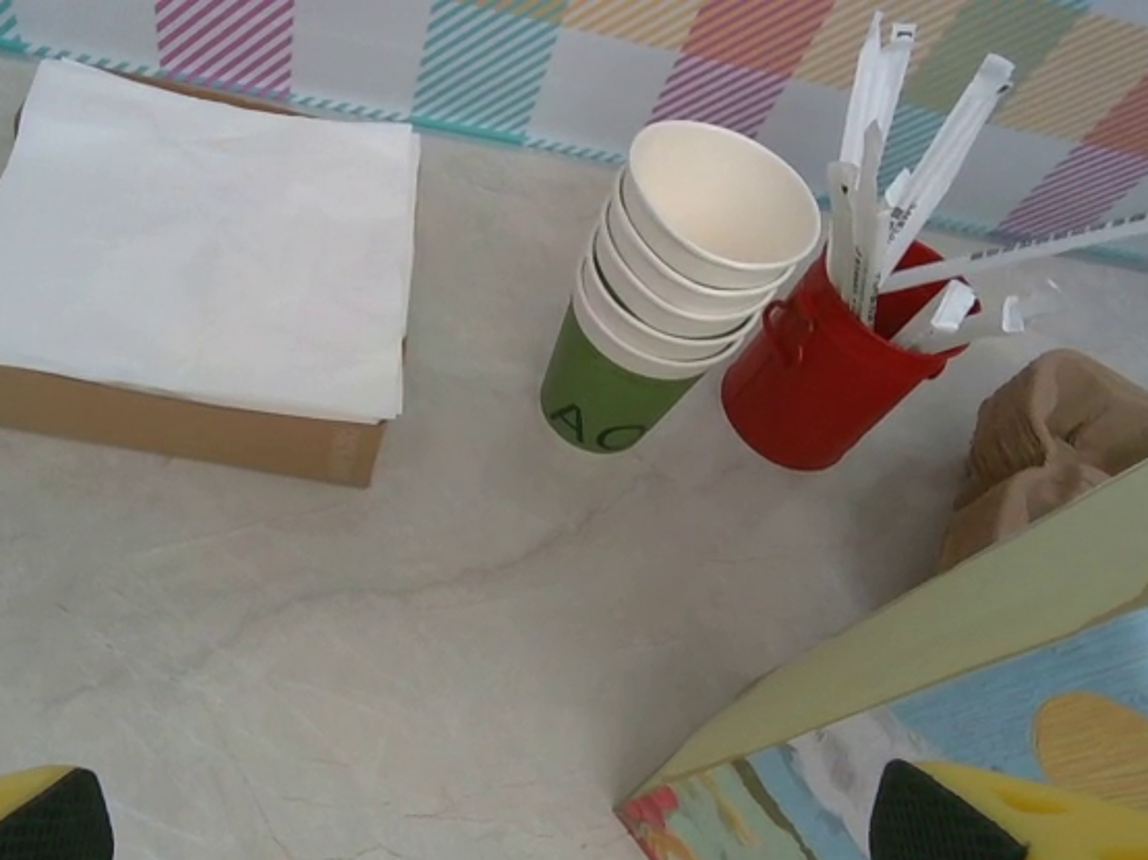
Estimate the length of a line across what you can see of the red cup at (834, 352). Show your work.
Real size ≈ 8.3 cm
Opposite edges: (785, 301), (889, 409)
Size in the image = √((889 − 785)² + (409 − 301)²) = 150 px
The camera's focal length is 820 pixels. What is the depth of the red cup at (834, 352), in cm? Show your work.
Distance from the camera = focal length × real size ÷ size in the image = 820 × 8.3 ÷ 150 = 45.4 cm
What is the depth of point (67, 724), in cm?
33.9
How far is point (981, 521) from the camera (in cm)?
42.3
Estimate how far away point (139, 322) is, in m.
0.370
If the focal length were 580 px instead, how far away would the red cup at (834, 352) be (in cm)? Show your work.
Distance from the camera = focal length × real size ÷ size in the image = 580 × 8.3 ÷ 150 = 32.1 cm
